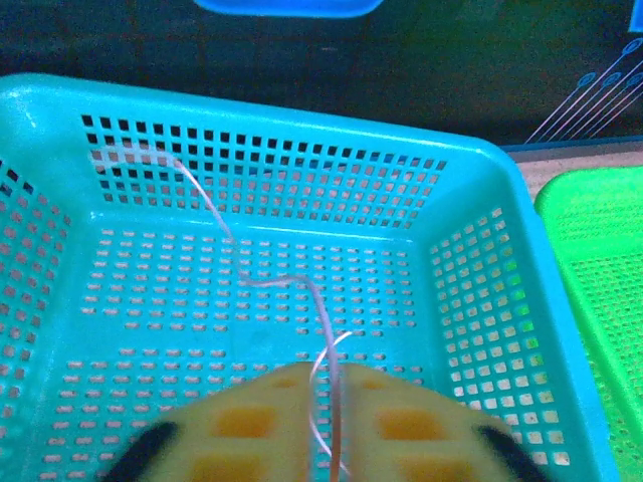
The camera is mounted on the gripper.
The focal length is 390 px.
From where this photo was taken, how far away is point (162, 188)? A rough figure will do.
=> The camera is 12 inches from point (162, 188).
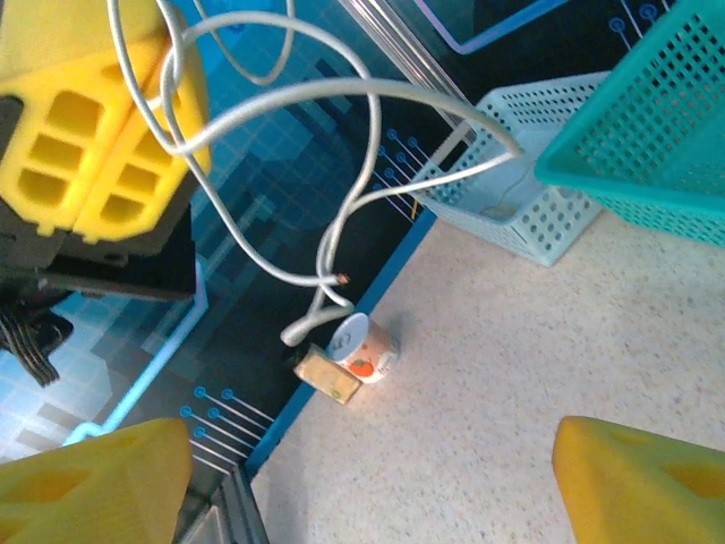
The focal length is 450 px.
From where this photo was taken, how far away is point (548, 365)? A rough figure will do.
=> The camera is 16 inches from point (548, 365).
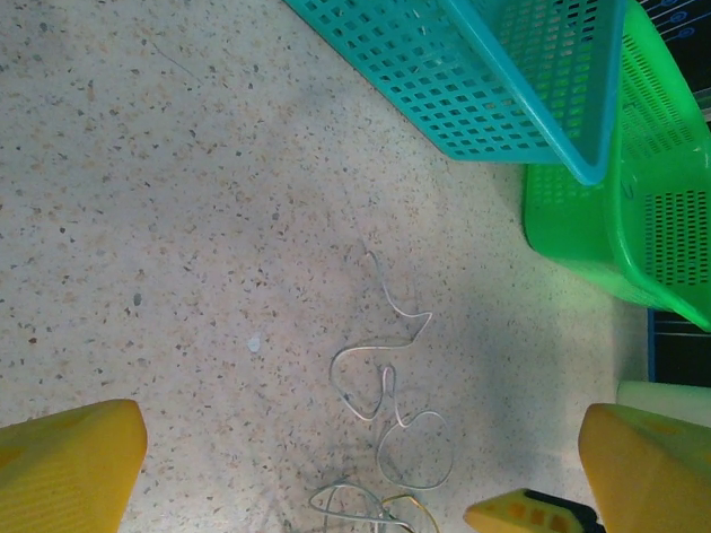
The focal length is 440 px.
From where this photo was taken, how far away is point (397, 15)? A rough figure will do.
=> The camera is 9 inches from point (397, 15).
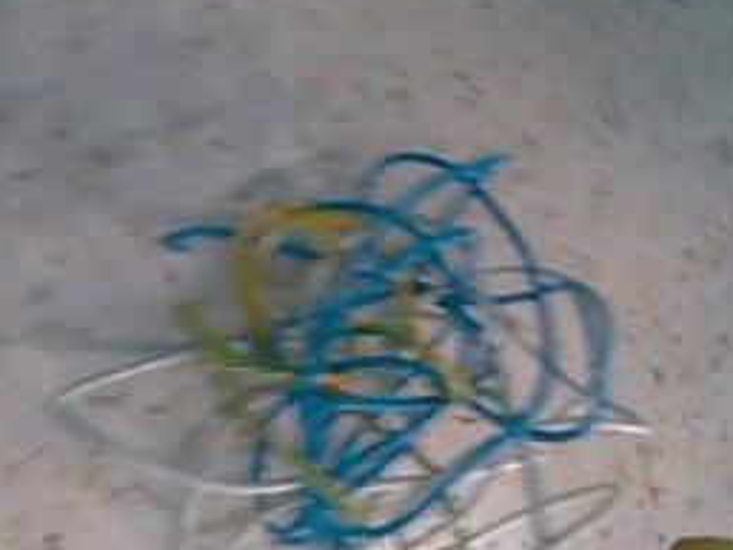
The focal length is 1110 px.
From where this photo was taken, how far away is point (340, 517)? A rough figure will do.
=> The camera is 8 inches from point (340, 517).
